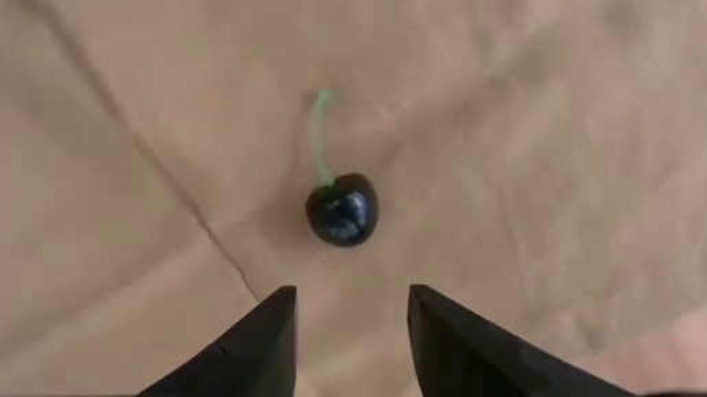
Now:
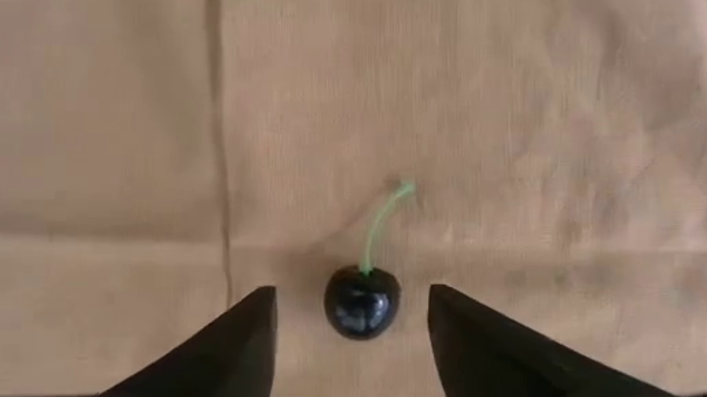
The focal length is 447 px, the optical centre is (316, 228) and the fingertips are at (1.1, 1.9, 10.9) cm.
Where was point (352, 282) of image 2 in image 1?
[325, 199]
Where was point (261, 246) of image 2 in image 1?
[239, 216]
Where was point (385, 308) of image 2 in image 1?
[363, 203]
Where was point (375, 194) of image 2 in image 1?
[300, 116]
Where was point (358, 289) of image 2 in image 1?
[332, 200]
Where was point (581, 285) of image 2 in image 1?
[521, 82]
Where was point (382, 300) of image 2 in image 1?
[357, 198]
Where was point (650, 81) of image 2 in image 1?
out of view
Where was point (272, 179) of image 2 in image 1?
[211, 157]
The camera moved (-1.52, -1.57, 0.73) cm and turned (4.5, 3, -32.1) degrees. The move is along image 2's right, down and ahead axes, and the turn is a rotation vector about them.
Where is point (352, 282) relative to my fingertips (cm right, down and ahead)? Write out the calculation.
Same point in image 1: (325, 199)
Lens distortion: small
Without the rotation = (325, 199) rotated by (-4.5, -3, 32.1) degrees = (307, 235)
Shift in y = 235 - 282 = -47 px
Pixels from centre = 235 - 228 = 7 px
Depth = (focal length · move down - pixels from centre · move ahead) / shift = (447 · (-1.57) - 7 · 0.73) / (-47) = (-701.79 - 5.11) / (-47) = -706.9 / (-47) = 15.0 cm
Right of the camera = (x - centre x) · depth / focal length = (352 - 316) · 15.0 / 447 = 1.2 cm
Down from the camera = (y - centre y) · depth / focal length = (282 - 228) · 15.0 / 447 = 1.8 cm
From the fingertips = (right, down, depth) - fingertips = (1.2, 1.8, 15.0) - (1.1, 1.9, 10.9) = (0.1, -0.1, 4.1) cm
Between the fingers? no
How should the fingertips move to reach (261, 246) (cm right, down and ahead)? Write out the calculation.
Same point in image 1: (239, 216)
Lens distortion: small
Without the rotation = (239, 216) rotated by (-4.5, -3, 32.1) degrees = (225, 204)
Shift in y = 204 - 246 = -42 px
Pixels from centre = 204 - 228 = -24 px
Depth = (focal length · move down - pixels from centre · move ahead) / shift = (447 · (-1.57) - (-24) · 0.73) / (-42) = (-701.79 - (-17.52)) / (-42) = -684.27 / (-42) = 16.3 cm
Right of the camera = (x - centre x) · depth / focal length = (261 - 316) · 16.3 / 447 = -2.0 cm
Down from the camera = (y - centre y) · depth / focal length = (246 - 228) · 16.3 / 447 = 0.7 cm
From the fingertips = (right, down, depth) - fingertips = (-2.0, 0.7, 16.3) - (1.1, 1.9, 10.9) = (-3.1, -1.2, 5.4) cm
Between the fingers? no
